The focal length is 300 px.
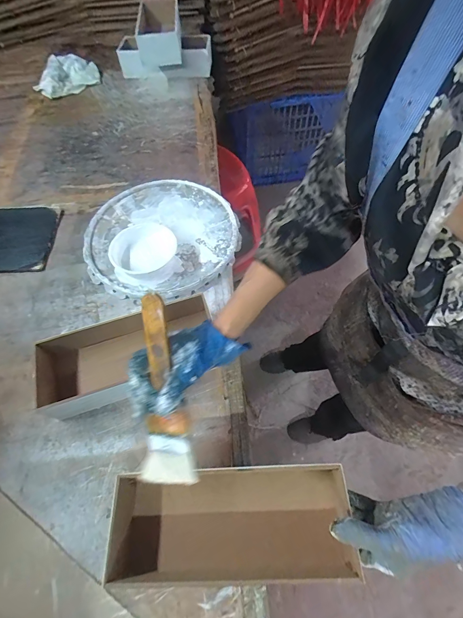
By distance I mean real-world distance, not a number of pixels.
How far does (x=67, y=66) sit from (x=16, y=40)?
38.5 cm

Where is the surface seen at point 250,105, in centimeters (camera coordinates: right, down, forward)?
(8.8, -95.3, 143.2)

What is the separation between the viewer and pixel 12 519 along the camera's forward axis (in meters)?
0.391

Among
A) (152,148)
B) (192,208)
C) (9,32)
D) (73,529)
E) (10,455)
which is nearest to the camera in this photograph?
(73,529)

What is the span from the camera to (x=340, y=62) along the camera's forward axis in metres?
1.418

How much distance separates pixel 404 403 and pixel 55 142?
0.976m

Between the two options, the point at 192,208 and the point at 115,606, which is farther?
the point at 192,208

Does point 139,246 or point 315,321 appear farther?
point 315,321

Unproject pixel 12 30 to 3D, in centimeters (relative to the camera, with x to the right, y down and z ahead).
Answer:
(-77.1, -98.0, 107.2)

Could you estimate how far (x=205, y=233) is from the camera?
61.1cm

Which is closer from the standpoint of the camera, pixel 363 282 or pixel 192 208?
pixel 363 282

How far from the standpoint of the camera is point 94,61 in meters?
0.984

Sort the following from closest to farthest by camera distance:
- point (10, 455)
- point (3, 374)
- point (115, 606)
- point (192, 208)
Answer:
point (115, 606) → point (10, 455) → point (3, 374) → point (192, 208)

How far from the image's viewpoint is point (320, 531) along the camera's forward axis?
1.198 feet

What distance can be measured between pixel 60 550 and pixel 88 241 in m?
0.484

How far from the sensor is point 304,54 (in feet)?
4.404

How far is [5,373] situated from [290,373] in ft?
3.140

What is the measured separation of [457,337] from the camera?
189 millimetres

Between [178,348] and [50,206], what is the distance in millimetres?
545

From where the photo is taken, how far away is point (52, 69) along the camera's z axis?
90.7cm

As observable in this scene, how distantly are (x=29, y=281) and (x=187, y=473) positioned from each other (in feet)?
1.532

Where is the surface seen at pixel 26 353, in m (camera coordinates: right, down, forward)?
(-0.335, 0.073, 0.500)

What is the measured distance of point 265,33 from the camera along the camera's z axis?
120.0cm
